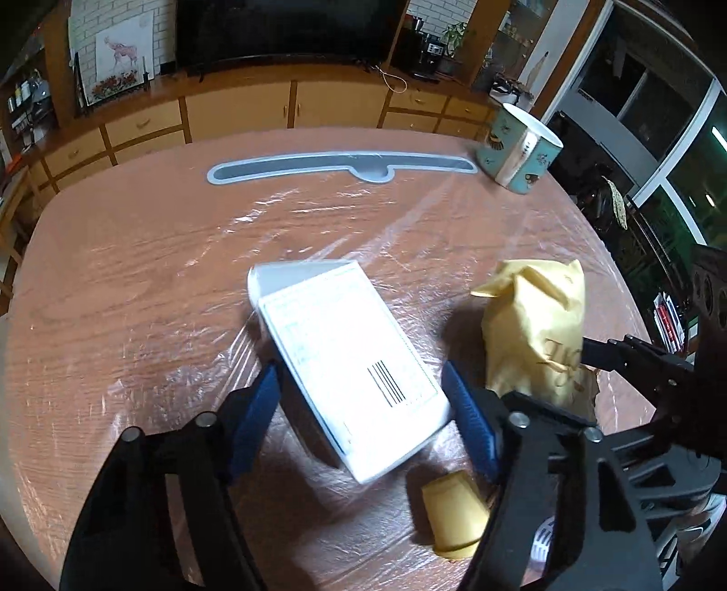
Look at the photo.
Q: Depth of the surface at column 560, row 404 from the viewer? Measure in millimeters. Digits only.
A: 96
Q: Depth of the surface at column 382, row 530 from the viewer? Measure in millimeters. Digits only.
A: 101
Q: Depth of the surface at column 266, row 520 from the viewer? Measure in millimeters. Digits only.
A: 93
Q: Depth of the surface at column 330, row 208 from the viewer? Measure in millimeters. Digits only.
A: 190
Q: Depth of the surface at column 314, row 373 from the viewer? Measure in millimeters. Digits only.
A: 86
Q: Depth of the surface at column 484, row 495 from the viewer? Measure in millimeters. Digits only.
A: 117
